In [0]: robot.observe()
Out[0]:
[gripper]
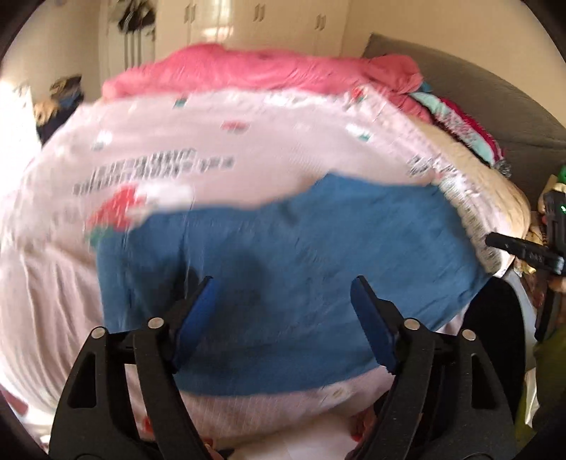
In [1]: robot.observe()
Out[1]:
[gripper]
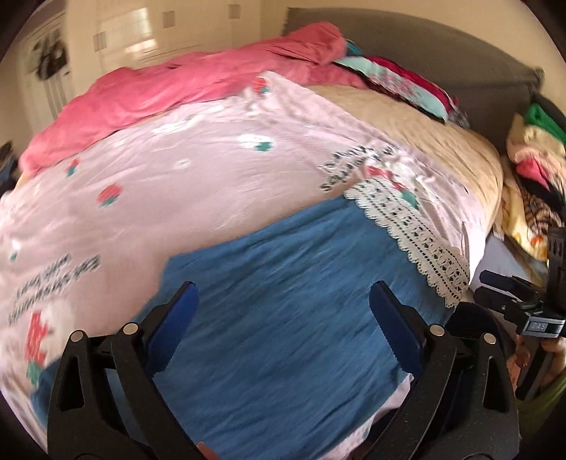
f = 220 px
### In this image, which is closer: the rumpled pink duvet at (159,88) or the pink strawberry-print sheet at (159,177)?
The pink strawberry-print sheet

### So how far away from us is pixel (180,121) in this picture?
19.0 inches

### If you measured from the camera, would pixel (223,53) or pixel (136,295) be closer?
Pixel (136,295)

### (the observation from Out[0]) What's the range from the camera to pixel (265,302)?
6.1 inches

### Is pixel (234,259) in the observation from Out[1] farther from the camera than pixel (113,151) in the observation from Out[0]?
Nope

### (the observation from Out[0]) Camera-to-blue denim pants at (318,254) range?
7.8 inches

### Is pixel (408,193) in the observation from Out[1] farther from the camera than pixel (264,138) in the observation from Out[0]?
Nope

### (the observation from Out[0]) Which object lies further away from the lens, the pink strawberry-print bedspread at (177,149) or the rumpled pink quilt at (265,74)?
The rumpled pink quilt

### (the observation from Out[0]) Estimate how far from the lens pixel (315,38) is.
80.1 inches

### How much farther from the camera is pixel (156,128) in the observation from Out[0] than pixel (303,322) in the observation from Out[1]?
7.8 inches

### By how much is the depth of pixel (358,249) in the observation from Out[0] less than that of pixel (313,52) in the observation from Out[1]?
24.3 inches

